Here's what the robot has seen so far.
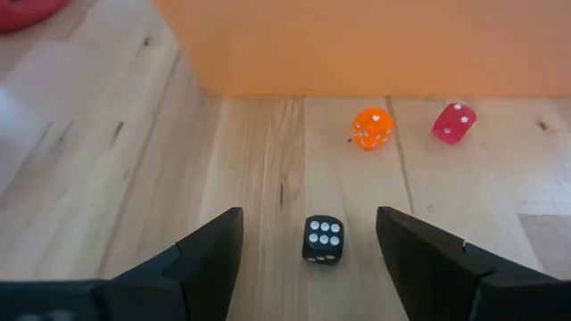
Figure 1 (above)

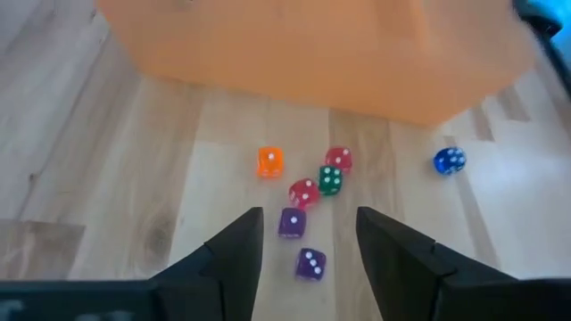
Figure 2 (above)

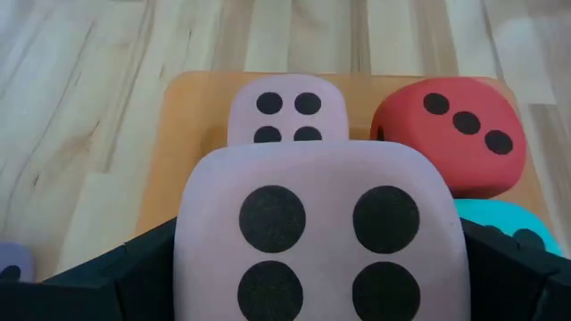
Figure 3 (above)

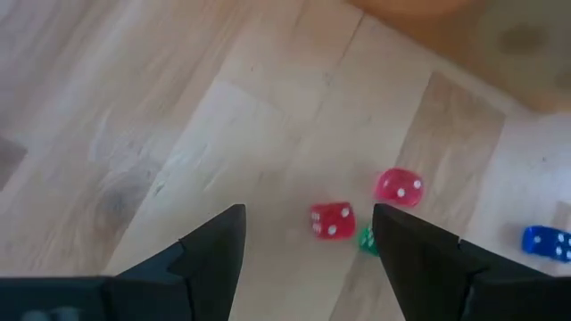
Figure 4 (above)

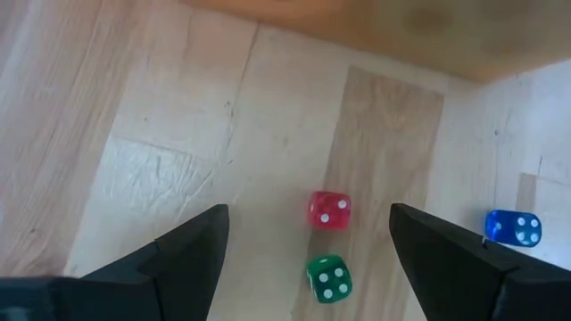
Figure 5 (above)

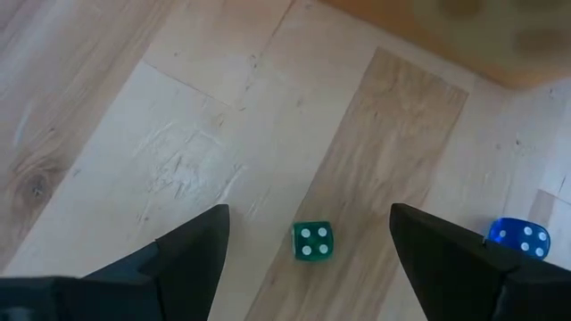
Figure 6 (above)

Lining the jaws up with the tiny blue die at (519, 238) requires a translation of 7.7cm right and 0.8cm down.
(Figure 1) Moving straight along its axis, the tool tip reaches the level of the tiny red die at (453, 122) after 3.4cm.
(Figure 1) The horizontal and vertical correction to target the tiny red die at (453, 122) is 6.6cm right and 2.8cm up.
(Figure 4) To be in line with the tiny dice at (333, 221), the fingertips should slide 0.7cm right.
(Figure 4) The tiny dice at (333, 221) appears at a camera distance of 11.1cm.
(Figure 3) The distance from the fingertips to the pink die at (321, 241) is 3.6cm.
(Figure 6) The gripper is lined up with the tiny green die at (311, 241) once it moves 0.1cm left and 0.5cm down.
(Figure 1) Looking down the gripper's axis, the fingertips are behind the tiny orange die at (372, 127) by 3.1cm.
